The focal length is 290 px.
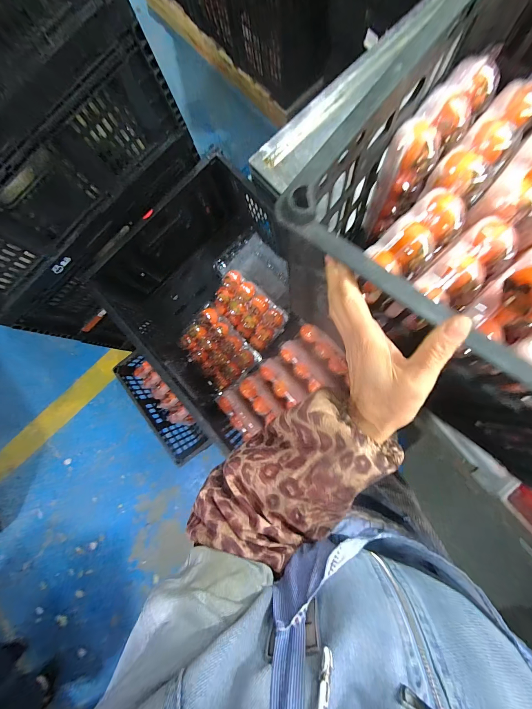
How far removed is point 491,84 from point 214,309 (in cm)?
58.6

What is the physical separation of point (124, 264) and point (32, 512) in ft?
4.613

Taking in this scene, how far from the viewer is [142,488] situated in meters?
1.360

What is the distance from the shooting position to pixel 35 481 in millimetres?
1343

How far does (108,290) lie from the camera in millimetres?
666

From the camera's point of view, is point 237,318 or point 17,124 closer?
point 17,124

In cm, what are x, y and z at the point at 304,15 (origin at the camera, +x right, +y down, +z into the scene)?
(13.1, -114.2, 96.3)

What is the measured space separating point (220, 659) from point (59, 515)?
1641 millimetres

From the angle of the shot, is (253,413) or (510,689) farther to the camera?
(253,413)

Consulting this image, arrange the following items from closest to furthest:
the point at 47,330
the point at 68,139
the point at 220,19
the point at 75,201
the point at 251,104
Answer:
the point at 68,139
the point at 75,201
the point at 47,330
the point at 220,19
the point at 251,104

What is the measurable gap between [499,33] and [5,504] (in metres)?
2.059

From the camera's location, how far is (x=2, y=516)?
4.371ft

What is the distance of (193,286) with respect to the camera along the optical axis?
805 millimetres

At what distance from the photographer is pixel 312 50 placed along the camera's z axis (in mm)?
1028

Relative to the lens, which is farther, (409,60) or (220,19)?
(220,19)

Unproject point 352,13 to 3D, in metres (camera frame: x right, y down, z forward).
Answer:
(0.230, -0.908, 0.761)

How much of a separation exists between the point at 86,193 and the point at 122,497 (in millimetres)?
1300

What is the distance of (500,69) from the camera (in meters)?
0.310

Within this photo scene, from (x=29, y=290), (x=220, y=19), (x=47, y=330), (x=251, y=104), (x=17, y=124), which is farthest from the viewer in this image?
(x=251, y=104)

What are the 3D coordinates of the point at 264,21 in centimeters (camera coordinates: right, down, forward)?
(-0.7, -121.5, 104.5)

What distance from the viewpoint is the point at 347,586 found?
216 mm

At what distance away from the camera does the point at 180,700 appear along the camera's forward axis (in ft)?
0.460

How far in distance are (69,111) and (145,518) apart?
146.7cm
